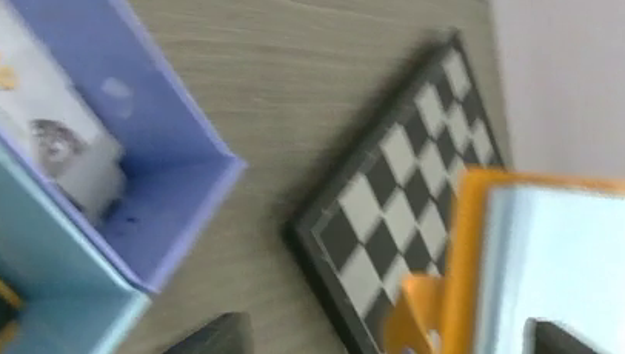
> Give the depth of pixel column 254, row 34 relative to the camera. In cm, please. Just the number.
42.3
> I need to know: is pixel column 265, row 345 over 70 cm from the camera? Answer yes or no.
no
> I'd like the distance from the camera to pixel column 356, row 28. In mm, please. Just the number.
520
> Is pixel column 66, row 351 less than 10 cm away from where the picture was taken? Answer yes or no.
no
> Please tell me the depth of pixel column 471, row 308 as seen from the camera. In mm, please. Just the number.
228
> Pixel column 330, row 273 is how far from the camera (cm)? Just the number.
41.6
